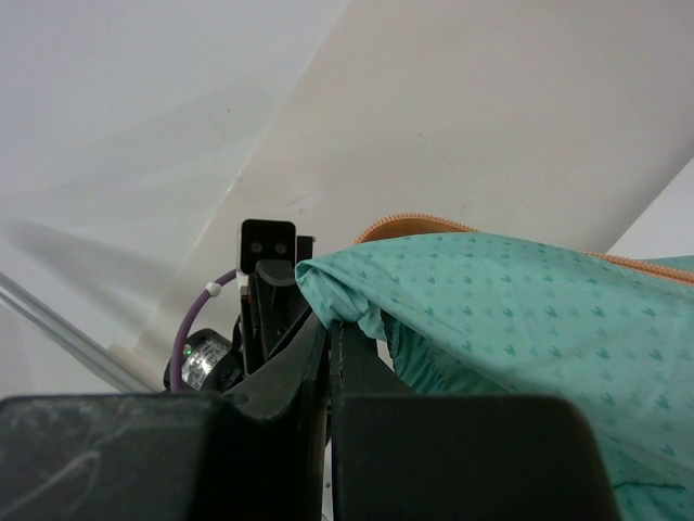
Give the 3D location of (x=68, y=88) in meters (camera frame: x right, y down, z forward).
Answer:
(-0.501, -0.313, 0.757)

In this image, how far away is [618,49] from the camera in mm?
629

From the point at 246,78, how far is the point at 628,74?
598mm

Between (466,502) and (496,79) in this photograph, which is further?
(496,79)

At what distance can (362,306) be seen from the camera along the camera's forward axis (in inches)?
4.91

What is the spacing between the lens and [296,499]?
0.066 metres

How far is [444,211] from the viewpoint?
2.322 ft

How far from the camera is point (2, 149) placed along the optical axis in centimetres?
79.1

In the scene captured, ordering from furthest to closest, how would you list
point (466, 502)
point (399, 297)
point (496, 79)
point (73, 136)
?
point (73, 136), point (496, 79), point (399, 297), point (466, 502)

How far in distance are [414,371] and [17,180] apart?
0.946m

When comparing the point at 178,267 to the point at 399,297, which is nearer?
the point at 399,297

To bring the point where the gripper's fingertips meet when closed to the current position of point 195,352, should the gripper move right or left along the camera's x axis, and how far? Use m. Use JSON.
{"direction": "left", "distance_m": 0.110}

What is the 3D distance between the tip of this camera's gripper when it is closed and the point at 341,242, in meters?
0.593

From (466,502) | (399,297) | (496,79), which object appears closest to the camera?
(466,502)

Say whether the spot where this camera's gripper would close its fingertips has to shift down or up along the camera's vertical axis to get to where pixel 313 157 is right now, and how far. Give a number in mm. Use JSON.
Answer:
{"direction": "up", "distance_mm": 196}

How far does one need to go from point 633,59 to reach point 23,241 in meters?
1.108

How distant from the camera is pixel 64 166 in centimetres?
78.6

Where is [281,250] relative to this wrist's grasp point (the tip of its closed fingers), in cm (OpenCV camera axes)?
(-4.6, -3.0, 17.9)

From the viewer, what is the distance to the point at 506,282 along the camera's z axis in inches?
5.48

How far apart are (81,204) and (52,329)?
234mm

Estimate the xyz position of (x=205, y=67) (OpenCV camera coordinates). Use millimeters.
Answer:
(-245, -334, 725)

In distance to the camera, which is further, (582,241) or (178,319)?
(178,319)

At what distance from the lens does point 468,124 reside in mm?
676

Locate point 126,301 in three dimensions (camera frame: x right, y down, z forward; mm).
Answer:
(-433, 73, 828)

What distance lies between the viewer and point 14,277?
2.771 ft

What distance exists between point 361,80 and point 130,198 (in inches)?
18.39

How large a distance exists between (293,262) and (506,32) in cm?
54.8
